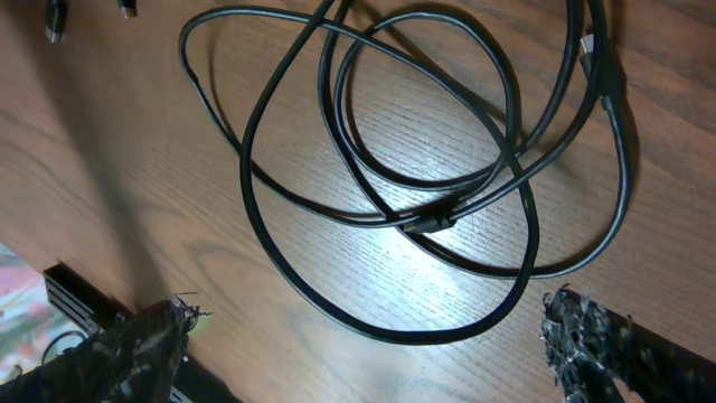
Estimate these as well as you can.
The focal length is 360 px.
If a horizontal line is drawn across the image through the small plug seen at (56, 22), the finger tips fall below it.
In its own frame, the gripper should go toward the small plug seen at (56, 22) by 0.26 m left and 0.08 m up.
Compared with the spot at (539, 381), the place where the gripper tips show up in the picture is higher.
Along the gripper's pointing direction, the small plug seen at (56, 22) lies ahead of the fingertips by 0.27 m.
